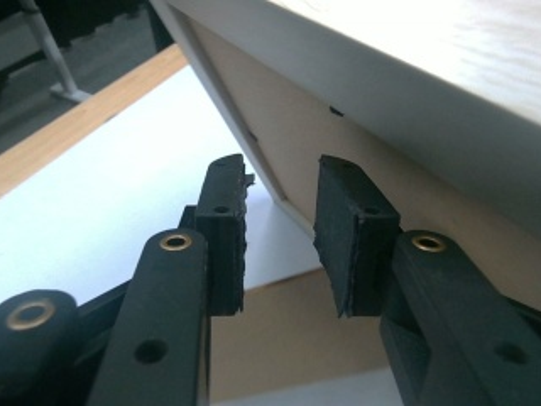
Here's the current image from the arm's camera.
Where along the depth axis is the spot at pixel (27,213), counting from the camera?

29.9 centimeters.

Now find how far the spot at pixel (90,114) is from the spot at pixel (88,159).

11.1 centimeters.

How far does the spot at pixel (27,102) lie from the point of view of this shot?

164.1 centimeters.

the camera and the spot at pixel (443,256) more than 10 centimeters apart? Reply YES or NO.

NO.

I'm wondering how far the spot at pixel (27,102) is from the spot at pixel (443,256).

200.4 centimeters.

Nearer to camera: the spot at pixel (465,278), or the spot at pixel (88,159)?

The spot at pixel (465,278).

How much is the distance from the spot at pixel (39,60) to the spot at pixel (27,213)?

199.4 centimeters.

